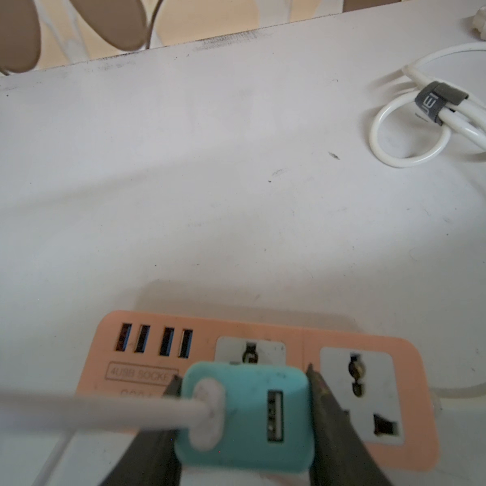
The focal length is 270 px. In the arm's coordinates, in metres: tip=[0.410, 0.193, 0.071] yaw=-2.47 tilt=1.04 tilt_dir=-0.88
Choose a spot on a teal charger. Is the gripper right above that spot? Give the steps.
Teal charger: pixel (248, 416)
Spot straight below the gripper: (242, 393)
Offset right in the image ≈ 0.002 m
Offset up in the image ≈ -0.007 m
Image right, in the arm's axes = (cos(yaw), sin(yaw)) = (cos(-2.47), sin(-2.47)) = (-0.783, -0.622)
Image up, in the arm's axes = (-sin(yaw), cos(yaw)) = (0.622, -0.783)
Move = offset right × image right + offset up × image up = 0.002 × (-0.783, -0.622) + (-0.007) × (0.622, -0.783) = (-0.006, 0.004) m
Goal = tip + move = (0.410, 0.193) + (-0.006, 0.004) = (0.404, 0.197) m
Length of the move = √((-0.006)² + 0.004²) = 0.007 m
Lined up (within 0.02 m)? 0.007 < 0.02, so yes
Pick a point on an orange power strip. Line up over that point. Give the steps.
Orange power strip: pixel (413, 379)
Spot straight below the gripper: (242, 393)
Offset right in the image ≈ 0.079 m
Offset up in the image ≈ 0.009 m
Image right, in the arm's axes = (cos(yaw), sin(yaw)) = (cos(-2.47), sin(-2.47)) = (-0.783, -0.622)
Image up, in the arm's axes = (-sin(yaw), cos(yaw)) = (0.622, -0.783)
Move = offset right × image right + offset up × image up = 0.079 × (-0.783, -0.622) + 0.009 × (0.622, -0.783) = (-0.056, -0.056) m
Goal = tip + move = (0.410, 0.193) + (-0.056, -0.056) = (0.354, 0.137) m
Length of the move = √((-0.056)² + (-0.056)²) = 0.079 m
Lined up already (within 0.02 m)? 0.079 ≥ 0.02, so no
